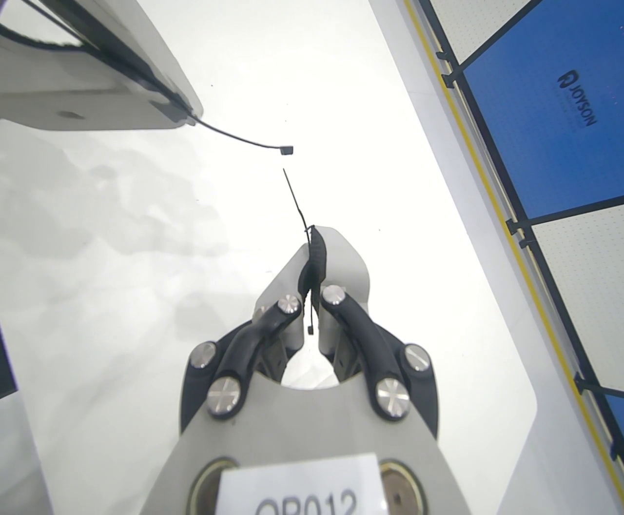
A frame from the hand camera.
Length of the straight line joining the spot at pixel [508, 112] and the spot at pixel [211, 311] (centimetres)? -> about 288.3 centimetres
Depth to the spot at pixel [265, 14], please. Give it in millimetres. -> about 322 millimetres
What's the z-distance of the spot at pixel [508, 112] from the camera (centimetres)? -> about 199.6 centimetres
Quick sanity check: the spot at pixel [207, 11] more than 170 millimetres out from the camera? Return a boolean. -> true
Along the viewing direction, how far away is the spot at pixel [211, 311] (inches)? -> about 7.9 inches
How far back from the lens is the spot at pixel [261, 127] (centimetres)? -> about 27.5 centimetres
